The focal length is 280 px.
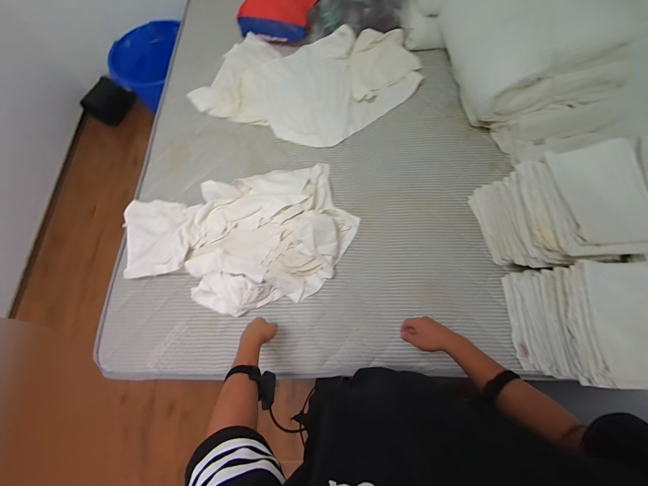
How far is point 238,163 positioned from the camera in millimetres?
1090

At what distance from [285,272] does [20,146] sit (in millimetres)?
1809

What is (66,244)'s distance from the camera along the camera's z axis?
1.601 meters

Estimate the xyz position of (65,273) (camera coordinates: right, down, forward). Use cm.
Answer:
(-144.8, 17.0, 155.6)

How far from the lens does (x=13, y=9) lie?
149.2 centimetres

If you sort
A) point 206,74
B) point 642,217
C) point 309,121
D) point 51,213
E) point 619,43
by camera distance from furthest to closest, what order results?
point 51,213, point 206,74, point 309,121, point 619,43, point 642,217

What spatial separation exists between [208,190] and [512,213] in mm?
1005

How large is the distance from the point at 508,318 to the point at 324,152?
857 millimetres

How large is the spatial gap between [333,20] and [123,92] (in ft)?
4.916

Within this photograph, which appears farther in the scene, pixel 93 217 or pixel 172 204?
pixel 93 217

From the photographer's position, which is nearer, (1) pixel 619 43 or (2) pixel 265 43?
(1) pixel 619 43

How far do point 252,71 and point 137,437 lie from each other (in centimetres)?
173.2

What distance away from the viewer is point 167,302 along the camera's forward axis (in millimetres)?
892

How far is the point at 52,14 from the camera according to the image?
63.65 inches

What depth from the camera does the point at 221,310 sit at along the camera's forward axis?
33.83 inches

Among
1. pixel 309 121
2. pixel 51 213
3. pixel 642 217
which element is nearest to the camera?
pixel 642 217

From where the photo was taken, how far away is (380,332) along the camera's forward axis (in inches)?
34.07

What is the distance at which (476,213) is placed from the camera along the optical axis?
98.3 cm

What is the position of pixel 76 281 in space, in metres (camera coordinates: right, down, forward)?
(-1.377, 0.214, 1.548)

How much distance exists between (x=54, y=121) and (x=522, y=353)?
2.593m

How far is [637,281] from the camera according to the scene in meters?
0.653

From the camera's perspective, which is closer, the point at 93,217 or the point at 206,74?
the point at 206,74

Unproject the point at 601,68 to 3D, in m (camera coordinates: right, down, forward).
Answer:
(0.804, -0.505, 0.805)
